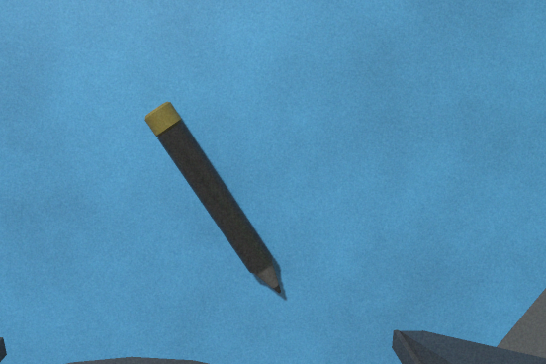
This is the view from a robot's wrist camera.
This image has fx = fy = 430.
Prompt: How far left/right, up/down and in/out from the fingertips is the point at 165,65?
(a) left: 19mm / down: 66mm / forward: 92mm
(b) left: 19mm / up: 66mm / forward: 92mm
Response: b

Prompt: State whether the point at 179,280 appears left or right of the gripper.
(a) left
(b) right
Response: a

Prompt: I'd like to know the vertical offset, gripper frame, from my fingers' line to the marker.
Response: Up: 18mm.

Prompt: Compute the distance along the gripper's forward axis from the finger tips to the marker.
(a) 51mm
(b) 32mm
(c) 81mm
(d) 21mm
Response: c

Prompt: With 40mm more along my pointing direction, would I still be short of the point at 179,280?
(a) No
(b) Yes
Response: b

